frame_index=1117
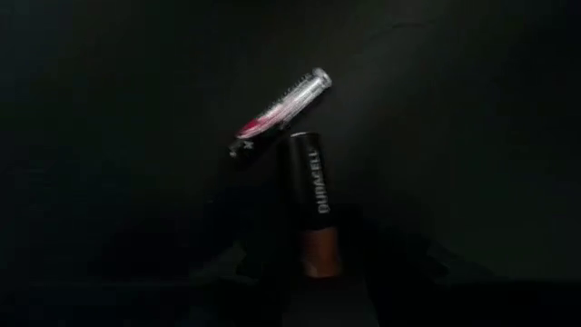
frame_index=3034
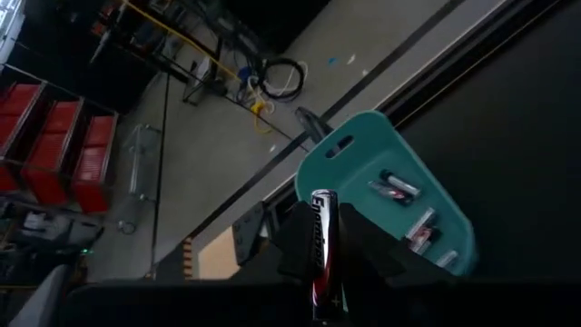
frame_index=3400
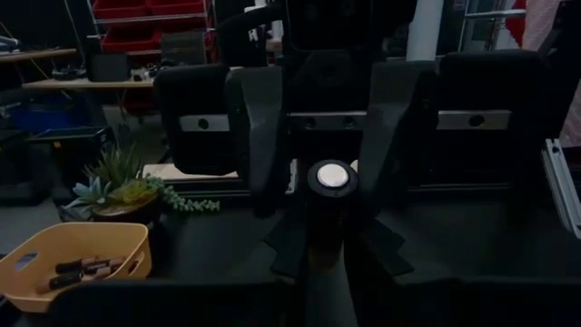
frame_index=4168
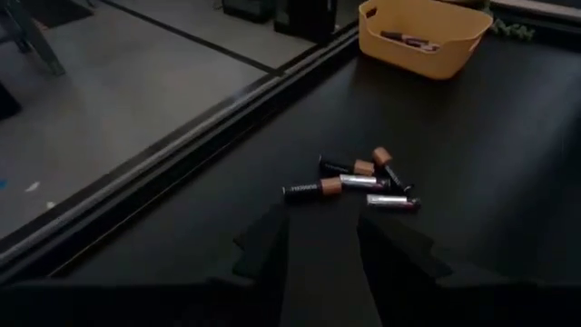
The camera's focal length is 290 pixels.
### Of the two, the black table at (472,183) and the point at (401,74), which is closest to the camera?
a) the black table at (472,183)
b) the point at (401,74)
a)

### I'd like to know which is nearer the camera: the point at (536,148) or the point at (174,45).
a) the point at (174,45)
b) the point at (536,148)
b)

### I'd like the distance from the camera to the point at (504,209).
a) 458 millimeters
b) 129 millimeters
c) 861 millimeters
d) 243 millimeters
d)

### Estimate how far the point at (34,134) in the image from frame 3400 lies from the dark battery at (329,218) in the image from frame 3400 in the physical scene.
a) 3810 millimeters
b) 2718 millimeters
b)

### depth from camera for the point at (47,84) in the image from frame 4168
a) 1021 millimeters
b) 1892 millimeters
b)

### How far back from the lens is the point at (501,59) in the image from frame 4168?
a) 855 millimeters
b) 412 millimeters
b)

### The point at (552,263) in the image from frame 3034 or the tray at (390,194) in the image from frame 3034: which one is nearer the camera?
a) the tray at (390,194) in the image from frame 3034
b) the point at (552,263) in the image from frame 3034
b)

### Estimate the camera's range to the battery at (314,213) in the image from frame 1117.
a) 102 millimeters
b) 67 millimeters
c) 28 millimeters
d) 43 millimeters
a)

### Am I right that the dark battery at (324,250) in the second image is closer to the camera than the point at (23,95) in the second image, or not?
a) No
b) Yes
b)

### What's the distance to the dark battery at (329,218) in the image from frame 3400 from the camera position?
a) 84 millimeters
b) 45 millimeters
a)

